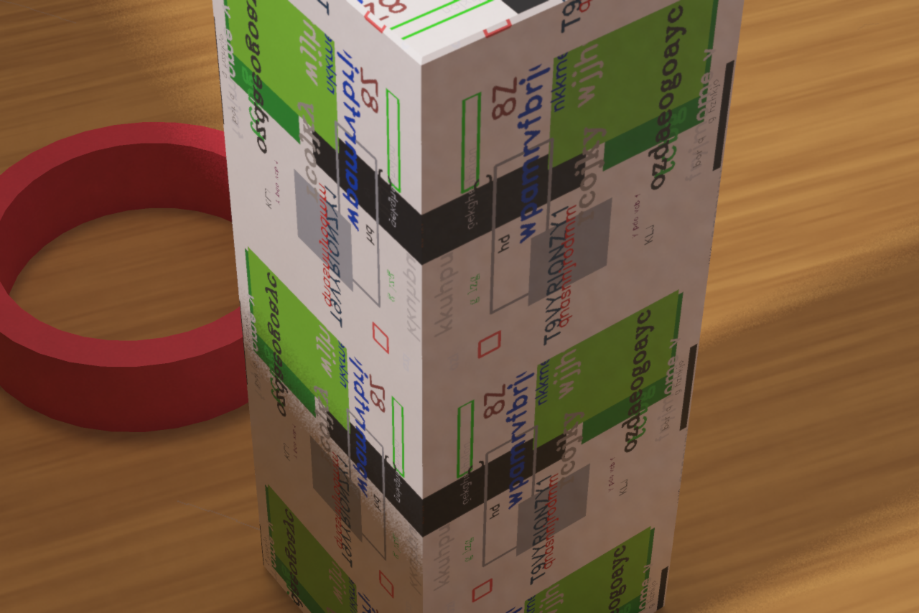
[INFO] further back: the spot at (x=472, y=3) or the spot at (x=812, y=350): The spot at (x=812, y=350)
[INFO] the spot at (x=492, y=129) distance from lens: 34 cm
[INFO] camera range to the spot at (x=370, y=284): 37 cm
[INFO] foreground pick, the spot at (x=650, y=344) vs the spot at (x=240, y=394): The spot at (x=650, y=344)
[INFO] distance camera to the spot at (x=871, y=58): 64 cm
